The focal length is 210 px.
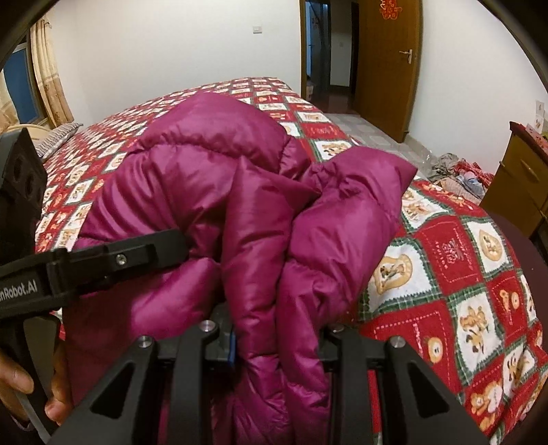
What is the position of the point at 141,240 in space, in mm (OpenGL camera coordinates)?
(-64, -3, -93)

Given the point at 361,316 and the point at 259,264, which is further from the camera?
the point at 361,316

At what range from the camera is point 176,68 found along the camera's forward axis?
1.403m

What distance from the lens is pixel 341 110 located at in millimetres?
2281

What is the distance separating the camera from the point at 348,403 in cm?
4.1

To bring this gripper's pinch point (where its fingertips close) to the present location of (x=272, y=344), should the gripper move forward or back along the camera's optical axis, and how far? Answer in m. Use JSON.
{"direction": "back", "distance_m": 0.050}

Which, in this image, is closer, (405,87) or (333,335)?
(333,335)

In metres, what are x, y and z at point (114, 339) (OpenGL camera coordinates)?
(-0.092, -0.064, -0.090)

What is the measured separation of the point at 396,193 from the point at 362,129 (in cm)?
229.3

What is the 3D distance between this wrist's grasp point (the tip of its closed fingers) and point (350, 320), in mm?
73

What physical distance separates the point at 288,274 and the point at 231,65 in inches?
86.69

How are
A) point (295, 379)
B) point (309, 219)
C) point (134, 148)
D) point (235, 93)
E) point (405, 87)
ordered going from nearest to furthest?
point (295, 379)
point (309, 219)
point (134, 148)
point (235, 93)
point (405, 87)

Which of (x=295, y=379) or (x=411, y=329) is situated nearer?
(x=295, y=379)

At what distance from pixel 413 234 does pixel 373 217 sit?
155mm

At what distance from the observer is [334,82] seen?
287.5cm

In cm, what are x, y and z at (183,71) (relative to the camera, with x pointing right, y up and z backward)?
(-81.0, 156.8, -144.2)

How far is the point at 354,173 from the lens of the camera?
0.098 m

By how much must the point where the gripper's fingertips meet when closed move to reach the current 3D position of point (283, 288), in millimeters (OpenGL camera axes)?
(5, 15, 48)

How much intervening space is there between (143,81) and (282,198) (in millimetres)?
2322

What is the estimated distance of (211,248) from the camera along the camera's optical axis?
0.348 feet

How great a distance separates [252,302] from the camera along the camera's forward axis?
0.079 metres

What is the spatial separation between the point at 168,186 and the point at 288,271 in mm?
76

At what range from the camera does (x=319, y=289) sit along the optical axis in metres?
0.075

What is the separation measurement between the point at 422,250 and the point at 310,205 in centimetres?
14.9

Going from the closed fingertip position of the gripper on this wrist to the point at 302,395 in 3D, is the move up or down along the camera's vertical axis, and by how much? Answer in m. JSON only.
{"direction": "down", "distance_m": 0.027}

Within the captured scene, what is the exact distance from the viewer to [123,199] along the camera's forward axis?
0.343 ft

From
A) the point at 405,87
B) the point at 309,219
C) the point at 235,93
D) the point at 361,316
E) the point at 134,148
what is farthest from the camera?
the point at 405,87
